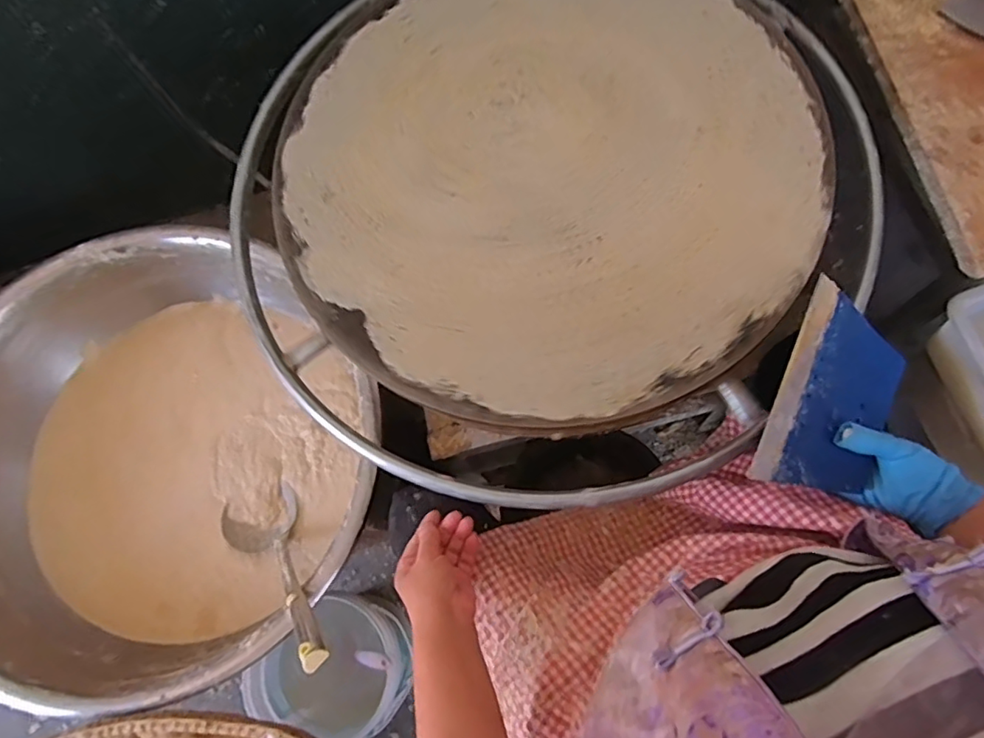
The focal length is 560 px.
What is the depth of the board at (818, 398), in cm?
51.0
